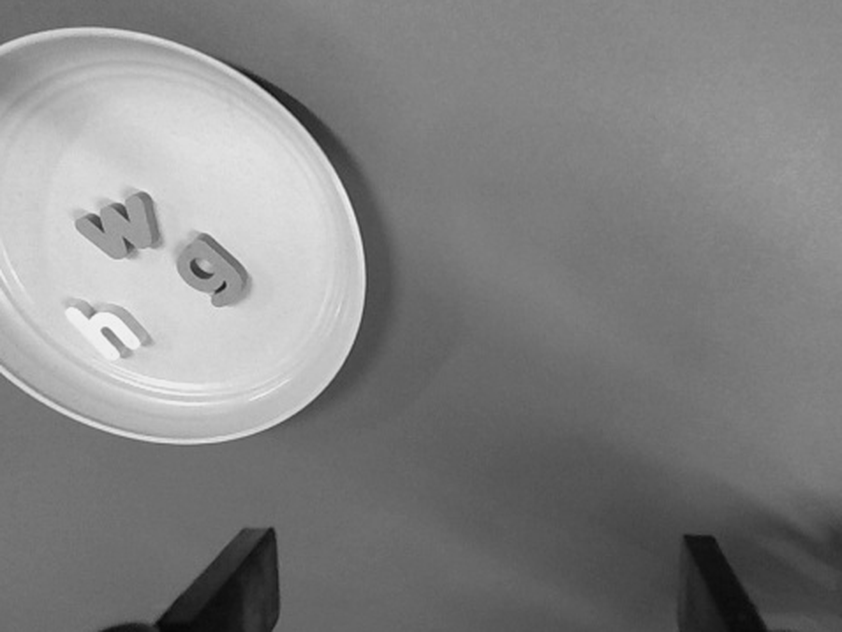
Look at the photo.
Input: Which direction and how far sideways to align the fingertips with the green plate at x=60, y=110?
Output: Probably 0.19 meters left.
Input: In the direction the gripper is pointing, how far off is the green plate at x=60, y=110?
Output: Approx. 0.15 meters.
